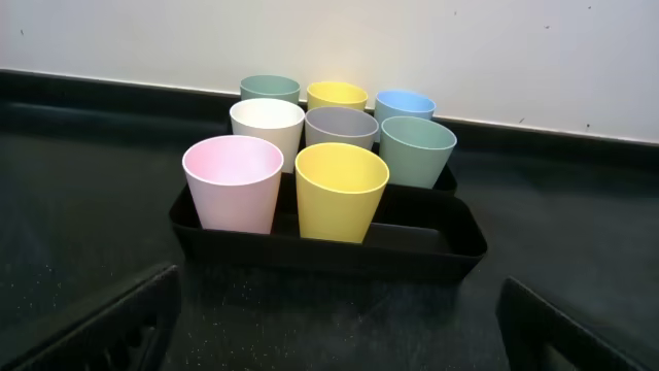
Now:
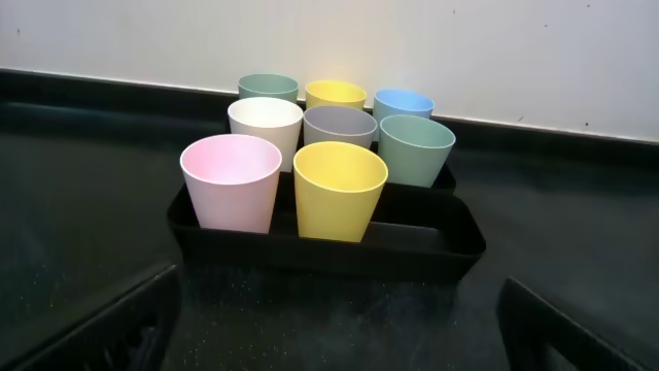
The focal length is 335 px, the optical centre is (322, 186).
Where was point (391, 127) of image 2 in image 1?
[393, 128]
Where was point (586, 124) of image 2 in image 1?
[587, 125]
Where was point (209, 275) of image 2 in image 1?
[211, 276]
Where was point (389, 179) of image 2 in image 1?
[390, 181]
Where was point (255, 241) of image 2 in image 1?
[257, 242]
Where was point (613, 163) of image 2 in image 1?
[614, 164]
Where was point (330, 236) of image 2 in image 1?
[331, 237]
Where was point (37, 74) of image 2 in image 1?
[40, 75]
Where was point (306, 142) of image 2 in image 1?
[307, 143]
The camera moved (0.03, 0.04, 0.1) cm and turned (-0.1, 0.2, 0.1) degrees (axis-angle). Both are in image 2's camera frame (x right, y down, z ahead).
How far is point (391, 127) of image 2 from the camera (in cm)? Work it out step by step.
Same point in image 1: (393, 128)
Lens distortion: small
Corrected for the turn = (393, 128) rotated by (0.1, -0.2, -0.1) degrees = (392, 127)
Shift in x = 392 - 391 = 1 px, too small to triangulate
Estimated depth ≈ 38.9 cm
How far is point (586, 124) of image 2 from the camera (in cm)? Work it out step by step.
Same point in image 1: (587, 125)
Lens distortion: small
Corrected for the turn = (587, 125) rotated by (0.1, -0.2, -0.1) degrees = (585, 124)
Shift in x = 585 - 586 = -1 px, too small to triangulate
Estimated depth ≈ 50.4 cm
